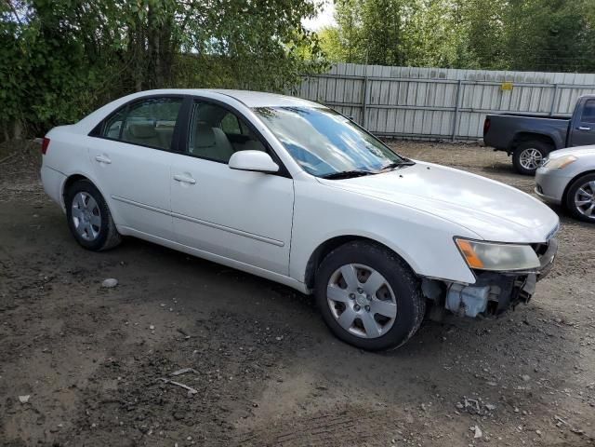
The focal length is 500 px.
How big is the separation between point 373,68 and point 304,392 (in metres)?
13.7

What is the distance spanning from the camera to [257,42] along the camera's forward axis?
9148 mm

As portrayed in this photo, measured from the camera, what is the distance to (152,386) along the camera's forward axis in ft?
9.41

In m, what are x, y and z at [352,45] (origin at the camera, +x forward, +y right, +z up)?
(21.34, 2.36, 7.58)

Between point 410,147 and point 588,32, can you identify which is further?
point 588,32

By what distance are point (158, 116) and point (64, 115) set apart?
5797 millimetres

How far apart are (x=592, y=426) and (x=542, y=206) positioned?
167 cm

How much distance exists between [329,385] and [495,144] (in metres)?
9.31

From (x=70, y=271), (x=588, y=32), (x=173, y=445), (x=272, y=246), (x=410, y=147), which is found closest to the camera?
(x=173, y=445)

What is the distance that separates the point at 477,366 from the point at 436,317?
0.42m

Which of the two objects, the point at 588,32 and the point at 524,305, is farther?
the point at 588,32

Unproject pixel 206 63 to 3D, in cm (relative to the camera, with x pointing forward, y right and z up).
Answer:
(962, -174, 306)

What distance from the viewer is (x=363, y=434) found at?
2.56 m

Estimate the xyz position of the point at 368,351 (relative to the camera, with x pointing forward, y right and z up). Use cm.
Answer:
(329, 47, -84)

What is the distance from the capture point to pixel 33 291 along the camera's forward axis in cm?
407

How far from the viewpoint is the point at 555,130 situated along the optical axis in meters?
10.1

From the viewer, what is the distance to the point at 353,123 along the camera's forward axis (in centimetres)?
460

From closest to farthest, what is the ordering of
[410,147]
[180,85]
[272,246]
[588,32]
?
[272,246]
[180,85]
[410,147]
[588,32]

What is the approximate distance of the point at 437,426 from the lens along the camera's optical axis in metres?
2.65

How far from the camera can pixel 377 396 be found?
288 cm

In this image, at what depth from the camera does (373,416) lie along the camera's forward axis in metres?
2.70

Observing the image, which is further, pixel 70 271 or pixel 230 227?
pixel 70 271

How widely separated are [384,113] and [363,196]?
12.8m
